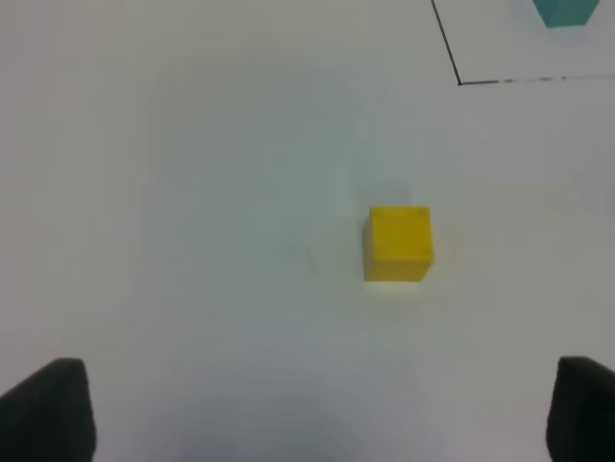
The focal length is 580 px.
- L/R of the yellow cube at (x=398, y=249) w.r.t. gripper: right
